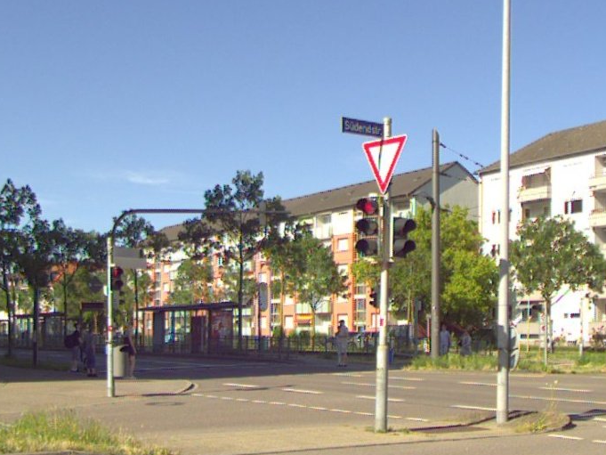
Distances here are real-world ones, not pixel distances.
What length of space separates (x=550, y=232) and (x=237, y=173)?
73.6ft

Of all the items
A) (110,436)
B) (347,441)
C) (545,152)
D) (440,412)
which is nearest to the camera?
(110,436)

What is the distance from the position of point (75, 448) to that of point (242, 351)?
32.5m

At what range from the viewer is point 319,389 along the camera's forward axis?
19.5 metres

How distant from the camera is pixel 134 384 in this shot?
2091 centimetres

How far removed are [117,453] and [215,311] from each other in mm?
37205

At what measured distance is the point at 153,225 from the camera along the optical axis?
183ft

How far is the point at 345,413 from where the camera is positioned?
14.2m

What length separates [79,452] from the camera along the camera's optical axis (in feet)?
27.9

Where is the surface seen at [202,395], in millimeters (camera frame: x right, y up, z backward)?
(-2122, -3376, -17978)

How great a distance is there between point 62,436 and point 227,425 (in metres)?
3.12

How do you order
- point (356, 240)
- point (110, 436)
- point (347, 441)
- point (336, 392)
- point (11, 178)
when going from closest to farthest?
point (110, 436) < point (347, 441) < point (356, 240) < point (336, 392) < point (11, 178)

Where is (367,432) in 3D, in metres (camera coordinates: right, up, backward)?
(0.82, -2.54, -11.13)

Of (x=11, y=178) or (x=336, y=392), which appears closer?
(x=336, y=392)

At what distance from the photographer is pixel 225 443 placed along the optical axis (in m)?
9.80

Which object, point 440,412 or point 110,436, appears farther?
point 440,412

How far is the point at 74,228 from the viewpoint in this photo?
2535 inches

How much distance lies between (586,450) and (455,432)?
190 cm

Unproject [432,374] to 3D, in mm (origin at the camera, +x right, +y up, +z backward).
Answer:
(3680, -4096, -25225)

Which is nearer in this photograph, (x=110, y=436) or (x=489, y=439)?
(x=110, y=436)

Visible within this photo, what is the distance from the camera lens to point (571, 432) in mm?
11622

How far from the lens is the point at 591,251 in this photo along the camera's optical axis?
56455mm

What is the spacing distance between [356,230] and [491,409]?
3646 mm
